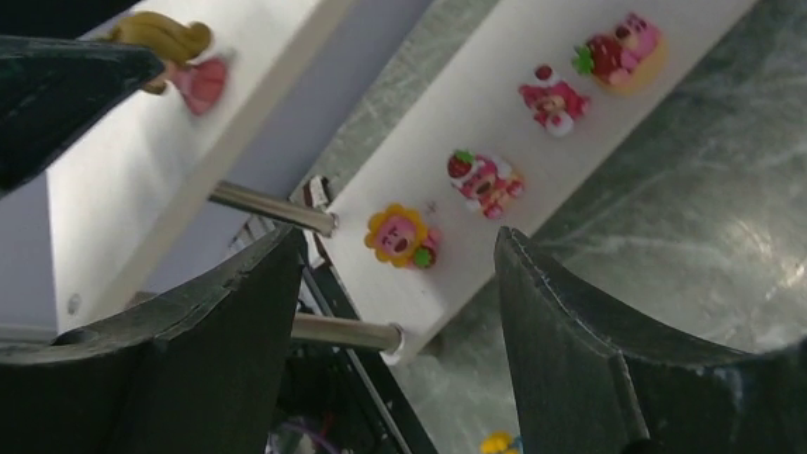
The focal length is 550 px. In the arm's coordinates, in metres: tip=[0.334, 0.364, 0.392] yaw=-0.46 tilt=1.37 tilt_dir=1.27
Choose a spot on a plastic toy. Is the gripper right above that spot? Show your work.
Plastic toy: at (556, 104)
Spot straight below the gripper: (712, 363)
Gap right in the picture ≈ -0.053 m
Gap up in the picture ≈ 0.191 m
Picture right, in the arm's axes = (cos(yaw), sin(yaw)) = (cos(-0.46), sin(-0.46)) = (0.896, -0.444)
Picture up, in the arm's axes = (-sin(yaw), cos(yaw)) = (0.444, 0.896)
Move = gap right * picture right + gap up * picture up = -0.053 * (0.896, -0.444) + 0.191 * (0.444, 0.896) = (0.037, 0.195) m
Goal = tip + move = (0.334, 0.364) + (0.037, 0.195) = (0.371, 0.559) m
Length of the move = sqrt(0.037^2 + 0.195^2) = 0.198 m
Lined up (within 0.02 m)? 0.198 >= 0.02, so no
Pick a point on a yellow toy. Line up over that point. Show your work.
Yellow toy: at (504, 449)
Spot straight below the gripper: (712, 363)
Gap right in the picture ≈ -0.159 m
Gap up in the picture ≈ -0.060 m
Picture right, in the arm's axes = (cos(yaw), sin(yaw)) = (cos(-0.46), sin(-0.46)) = (0.896, -0.444)
Picture up, in the arm's axes = (-sin(yaw), cos(yaw)) = (0.444, 0.896)
Move = gap right * picture right + gap up * picture up = -0.159 * (0.896, -0.444) + (-0.060) * (0.444, 0.896) = (-0.169, 0.017) m
Goal = tip + move = (0.334, 0.364) + (-0.169, 0.017) = (0.165, 0.381) m
Length of the move = sqrt((-0.169)^2 + 0.017^2) = 0.170 m
Lined up before the move (within 0.02 m)? 0.170 >= 0.02, so no
